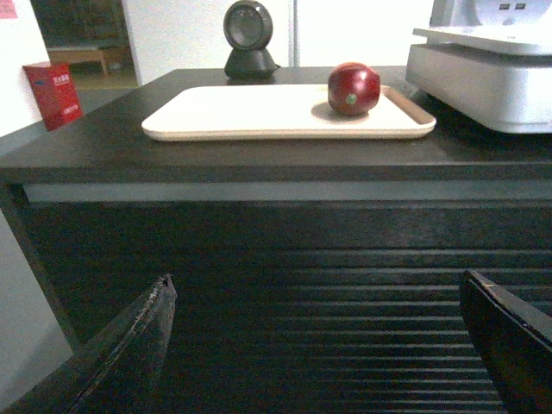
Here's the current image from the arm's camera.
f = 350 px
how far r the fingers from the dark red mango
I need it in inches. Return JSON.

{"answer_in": 13.0}

